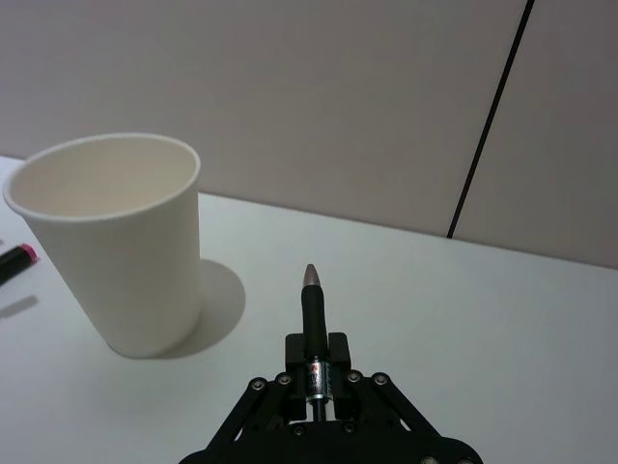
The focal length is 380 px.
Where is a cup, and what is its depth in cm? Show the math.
Position in the image: (108, 202)
Edges: (75, 140), (198, 315)
Span in the image = √((198 - 75)² + (315 - 140)²) = 214 px
Physical span ≈ 12.7 cm
Distance = focal length × physical span / span in the image = 380 × 12.7 / 214 = 22.6 cm
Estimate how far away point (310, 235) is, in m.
0.344
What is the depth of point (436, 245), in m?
0.338
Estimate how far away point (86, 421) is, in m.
0.217
